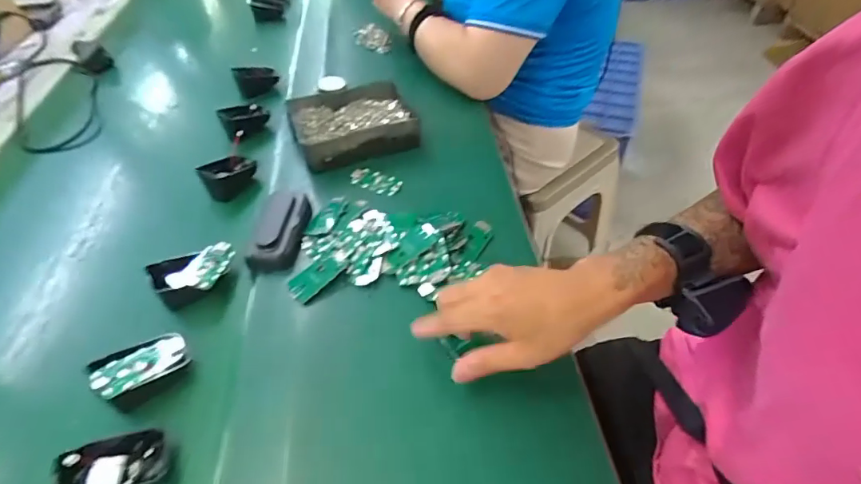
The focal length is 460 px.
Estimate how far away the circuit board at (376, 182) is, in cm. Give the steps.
Endpoints: (351, 173), (400, 189)
Physical span ≈ 6.6 cm
Apparent span = √((400 − 351)² + (189 − 173)²) = 52 px
Distance from the camera = focal length × physical span ÷ apparent span = 460 × 6.6 ÷ 52 = 58.4 cm
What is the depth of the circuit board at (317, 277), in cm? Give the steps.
Endpoints: (292, 298), (337, 259)
Physical span ≈ 6.0 cm
Apparent span = √((337 − 292)² + (298 − 259)²) = 60 px
Distance from the camera = focal length × physical span ÷ apparent span = 460 × 6.0 ÷ 60 = 46.0 cm
